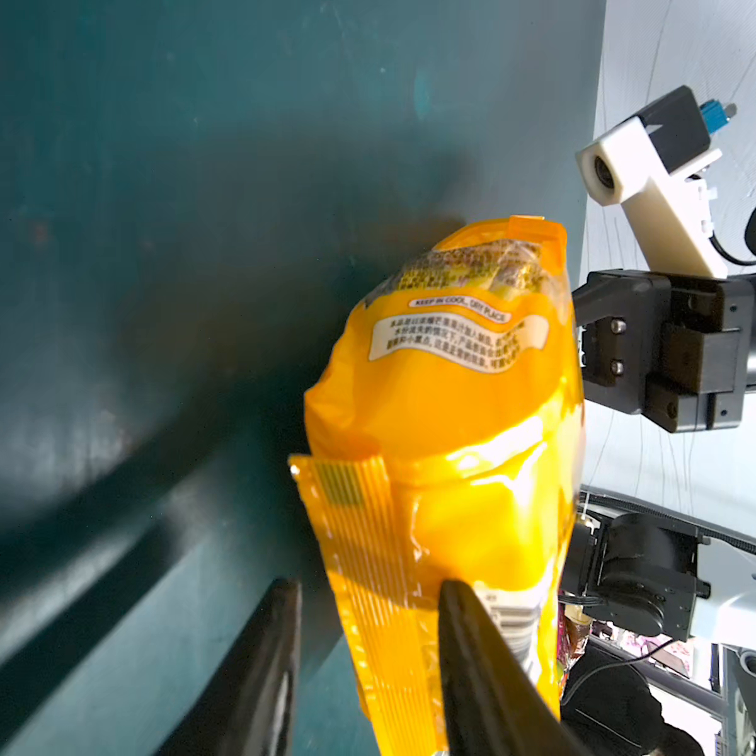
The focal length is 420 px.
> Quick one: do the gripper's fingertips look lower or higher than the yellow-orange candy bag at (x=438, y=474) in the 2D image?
lower
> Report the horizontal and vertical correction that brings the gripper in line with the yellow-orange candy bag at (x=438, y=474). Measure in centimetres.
1.3 to the right, 3.5 up
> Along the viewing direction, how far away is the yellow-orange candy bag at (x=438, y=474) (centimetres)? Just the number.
8.1
